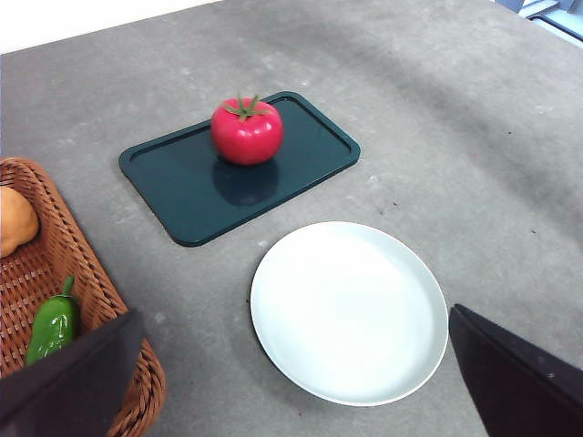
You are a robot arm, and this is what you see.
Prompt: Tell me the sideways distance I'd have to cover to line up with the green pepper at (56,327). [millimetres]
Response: 188 millimetres to the left

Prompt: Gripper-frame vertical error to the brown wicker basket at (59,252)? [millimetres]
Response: 84 millimetres down

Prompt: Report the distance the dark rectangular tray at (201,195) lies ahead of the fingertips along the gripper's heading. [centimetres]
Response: About 34.4 centimetres

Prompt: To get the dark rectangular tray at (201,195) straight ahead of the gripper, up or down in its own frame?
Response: Down

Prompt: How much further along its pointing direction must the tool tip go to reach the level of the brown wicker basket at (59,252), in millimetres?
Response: About 224 millimetres

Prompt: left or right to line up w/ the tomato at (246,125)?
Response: Left

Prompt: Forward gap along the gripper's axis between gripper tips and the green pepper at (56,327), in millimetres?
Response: About 166 millimetres

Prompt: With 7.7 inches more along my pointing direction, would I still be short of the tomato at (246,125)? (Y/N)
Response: Y

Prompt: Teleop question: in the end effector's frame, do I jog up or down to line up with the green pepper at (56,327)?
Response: Down

